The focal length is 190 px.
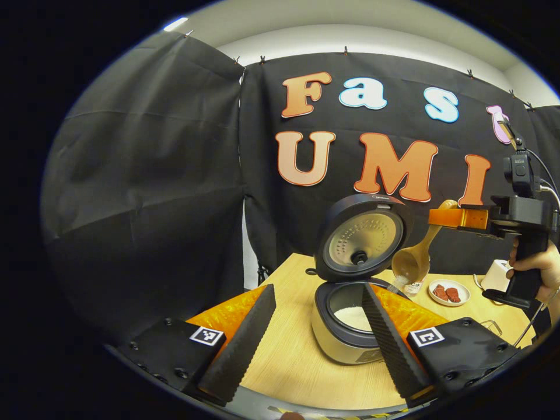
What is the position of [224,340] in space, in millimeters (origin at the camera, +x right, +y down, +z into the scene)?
(-32, 73, 69)

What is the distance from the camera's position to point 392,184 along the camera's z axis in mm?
678

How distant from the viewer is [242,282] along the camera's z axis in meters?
1.18

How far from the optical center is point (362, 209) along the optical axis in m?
0.32

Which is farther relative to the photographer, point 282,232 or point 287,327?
point 282,232

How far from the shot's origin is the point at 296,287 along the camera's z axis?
62.0 centimetres

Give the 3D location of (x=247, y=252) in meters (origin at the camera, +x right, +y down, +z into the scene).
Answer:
(-0.215, 0.308, 1.159)

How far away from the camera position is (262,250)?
3.773 ft

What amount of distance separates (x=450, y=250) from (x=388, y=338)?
0.89 meters

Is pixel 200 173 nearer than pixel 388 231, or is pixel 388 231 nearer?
pixel 388 231

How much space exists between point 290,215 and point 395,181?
560 mm

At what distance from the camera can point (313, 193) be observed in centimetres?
88.8

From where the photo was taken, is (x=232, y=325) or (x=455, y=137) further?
(x=455, y=137)

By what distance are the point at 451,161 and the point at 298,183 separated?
759 mm

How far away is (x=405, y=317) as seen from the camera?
2.87 inches

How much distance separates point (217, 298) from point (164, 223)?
0.62 meters

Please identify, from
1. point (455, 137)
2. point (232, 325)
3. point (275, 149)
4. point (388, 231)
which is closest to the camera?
point (232, 325)

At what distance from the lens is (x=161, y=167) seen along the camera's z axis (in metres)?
0.61

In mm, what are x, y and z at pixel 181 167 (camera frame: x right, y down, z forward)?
(-424, -198, 697)

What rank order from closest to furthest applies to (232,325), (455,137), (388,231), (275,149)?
1. (232,325)
2. (388,231)
3. (455,137)
4. (275,149)

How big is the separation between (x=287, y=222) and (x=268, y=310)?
889 mm

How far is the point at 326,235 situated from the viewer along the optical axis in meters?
0.36

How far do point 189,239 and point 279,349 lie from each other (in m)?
0.61
